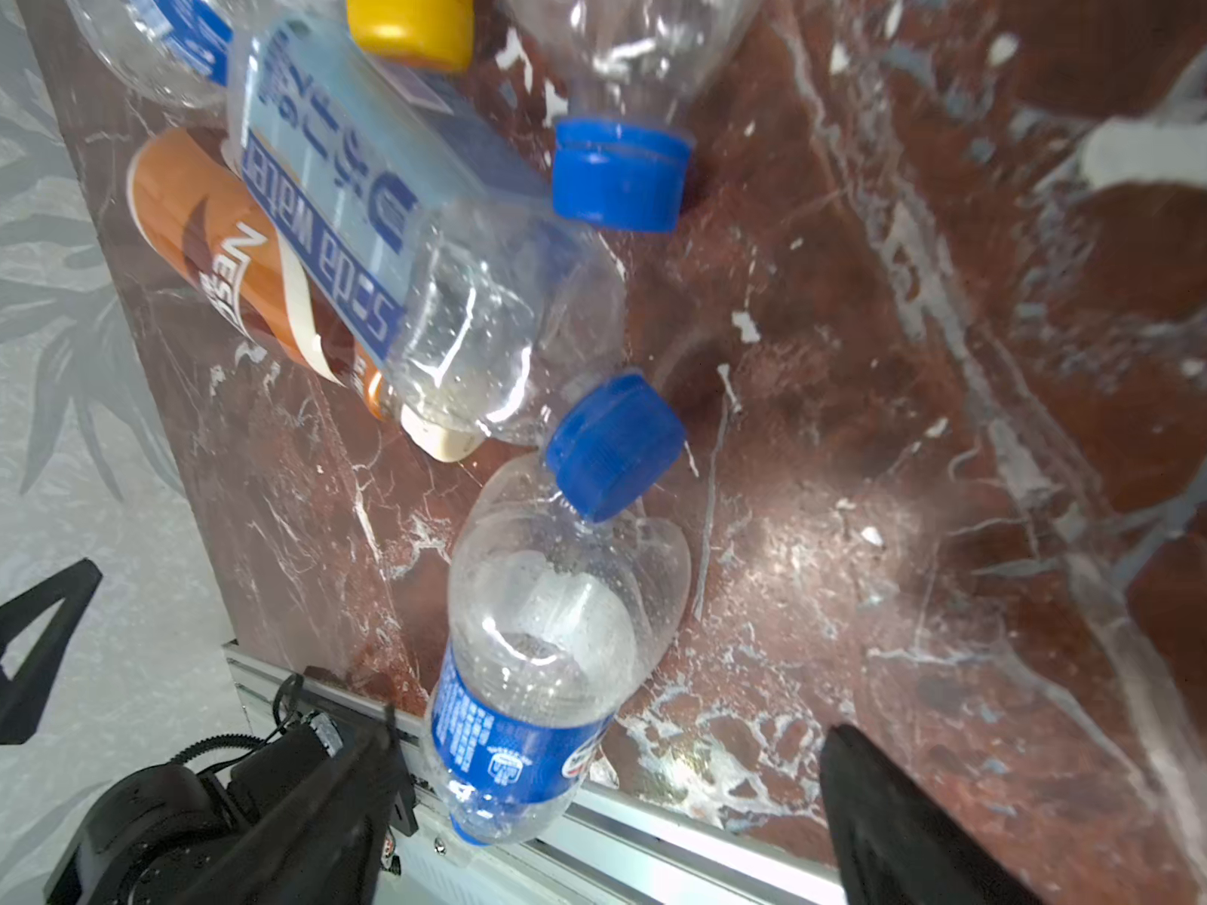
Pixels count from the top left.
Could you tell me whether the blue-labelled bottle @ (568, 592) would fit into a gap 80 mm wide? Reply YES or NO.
YES
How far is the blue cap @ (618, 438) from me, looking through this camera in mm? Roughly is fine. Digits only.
113
